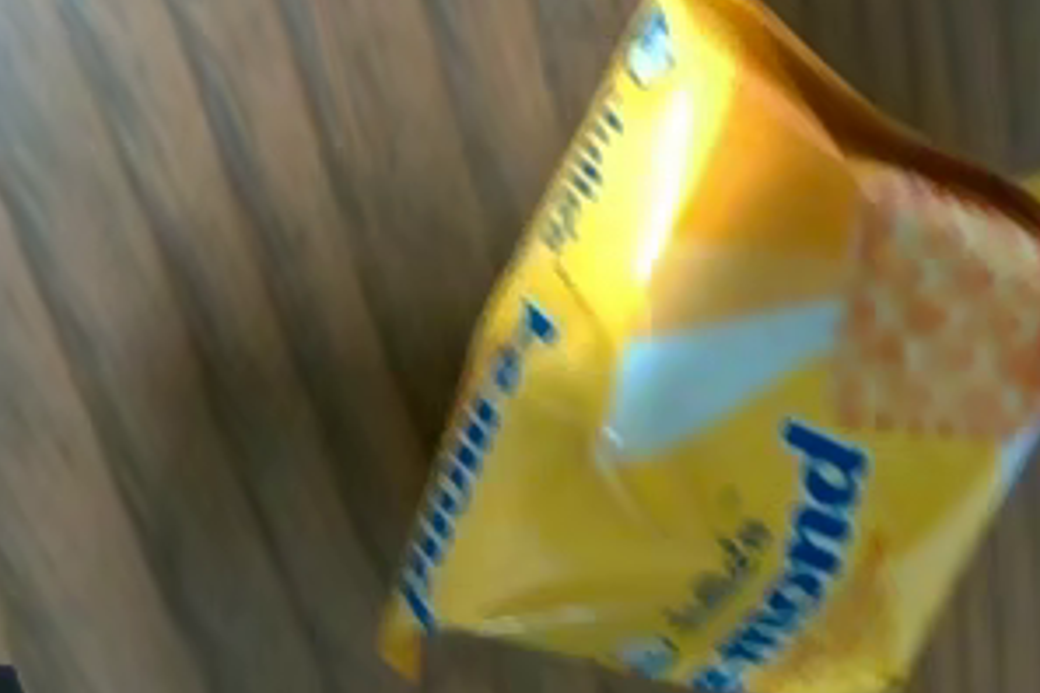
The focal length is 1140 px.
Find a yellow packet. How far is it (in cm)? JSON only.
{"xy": [800, 309], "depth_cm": 9.7}
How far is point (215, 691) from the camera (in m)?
0.128
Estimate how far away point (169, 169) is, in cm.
10.5
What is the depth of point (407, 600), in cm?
11.4
